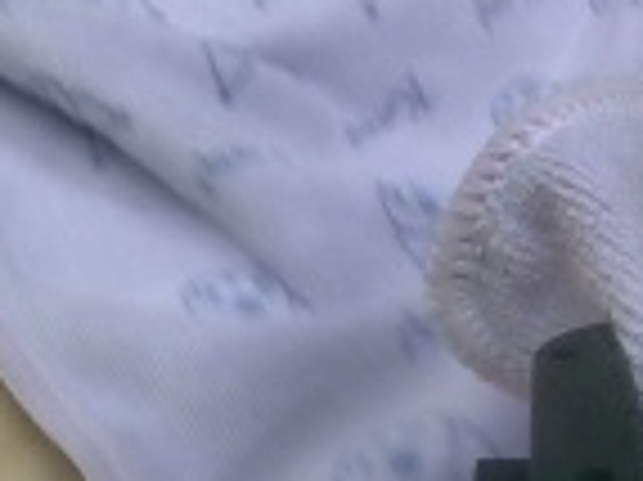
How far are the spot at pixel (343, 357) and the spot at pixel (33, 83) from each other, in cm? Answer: Around 9.2 centimetres, point to point.
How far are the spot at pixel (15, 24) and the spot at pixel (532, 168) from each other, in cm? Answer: Around 14.2 centimetres, point to point.
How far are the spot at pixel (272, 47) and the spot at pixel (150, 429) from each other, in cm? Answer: Around 10.4 centimetres, point to point.
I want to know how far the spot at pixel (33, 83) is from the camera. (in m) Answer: Looks like 0.224 metres.
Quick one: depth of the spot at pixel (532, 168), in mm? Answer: It's about 125 millimetres away.
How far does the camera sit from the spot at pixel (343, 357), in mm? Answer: 182 millimetres or so.
